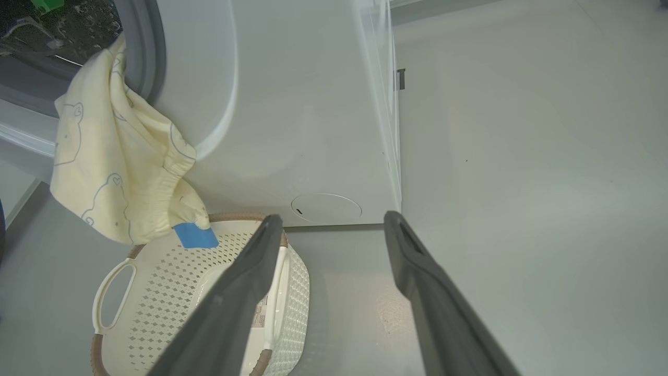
Prompt: Depth estimate for the spot at (x=434, y=59), please. Use mm.
Response: 617 mm

Prompt: Distance of the basket at (x=156, y=314) from the lens, in mm?
Response: 421 mm

Prompt: Based on this photo, what's the distance between the clothes at (x=115, y=172) and the basket at (x=156, y=314), in mm?
Response: 306 mm

Prompt: Let me check the distance from the white washing machine at (x=303, y=131) to the grey gasket at (x=148, y=46). Use mm.
Response: 150 mm

Prompt: In three-dimensional space, how far apart are the spot at (x=156, y=123) and the spot at (x=189, y=161), in mm?
Response: 57 mm

Prompt: What's the camera depth reading for the clothes at (x=115, y=172), in mm?
Response: 241 mm

Prompt: What depth would a depth sensor at the camera report for the white washing machine at (x=303, y=131), in mm?
Response: 248 mm

Prompt: Is it the spot at (x=79, y=44) or the grey gasket at (x=148, y=46) that's closer to the camera?
Response: the grey gasket at (x=148, y=46)

